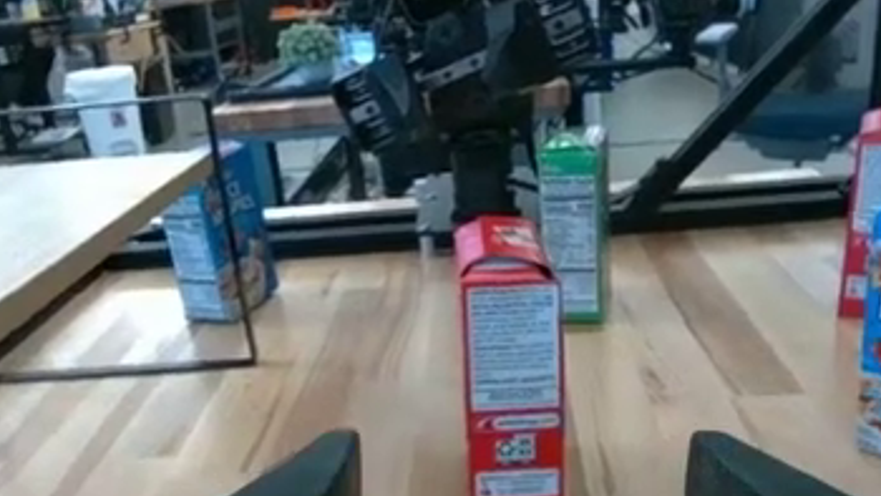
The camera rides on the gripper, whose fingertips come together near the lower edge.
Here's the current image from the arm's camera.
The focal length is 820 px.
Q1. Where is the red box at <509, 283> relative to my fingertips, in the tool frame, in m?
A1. Right by 0.008 meters, down by 0.038 meters, forward by 0.215 meters

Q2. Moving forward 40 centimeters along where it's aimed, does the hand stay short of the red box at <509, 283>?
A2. No

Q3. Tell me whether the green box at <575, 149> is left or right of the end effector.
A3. Right

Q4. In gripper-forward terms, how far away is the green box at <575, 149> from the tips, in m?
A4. 0.439 meters

